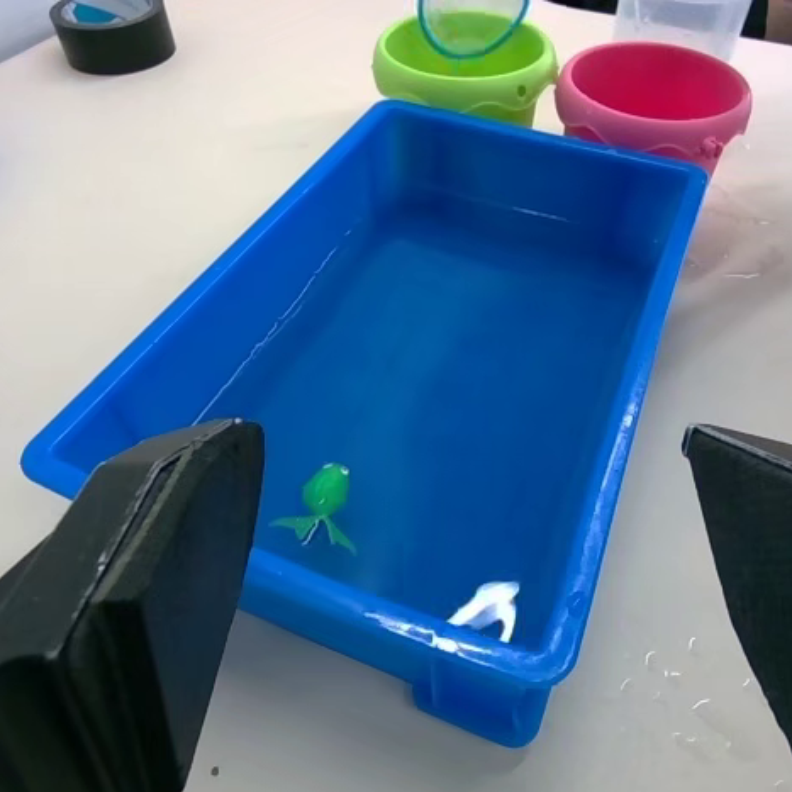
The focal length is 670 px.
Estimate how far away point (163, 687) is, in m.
0.063
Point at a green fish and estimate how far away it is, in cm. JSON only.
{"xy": [328, 487], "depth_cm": 26.3}
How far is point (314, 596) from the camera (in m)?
0.192
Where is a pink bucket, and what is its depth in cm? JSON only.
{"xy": [648, 97], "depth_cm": 43.9}
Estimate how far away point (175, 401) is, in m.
0.274
